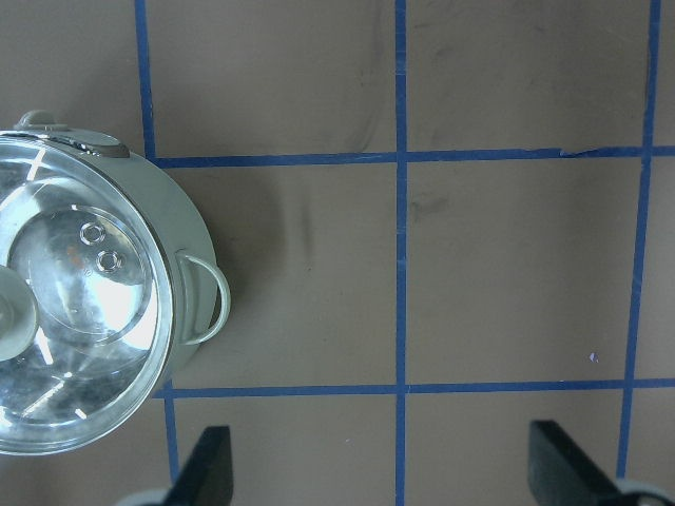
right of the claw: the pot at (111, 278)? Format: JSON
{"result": false}
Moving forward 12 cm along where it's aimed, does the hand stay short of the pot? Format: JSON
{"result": true}
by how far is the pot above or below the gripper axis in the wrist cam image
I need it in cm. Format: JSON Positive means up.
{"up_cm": 1}
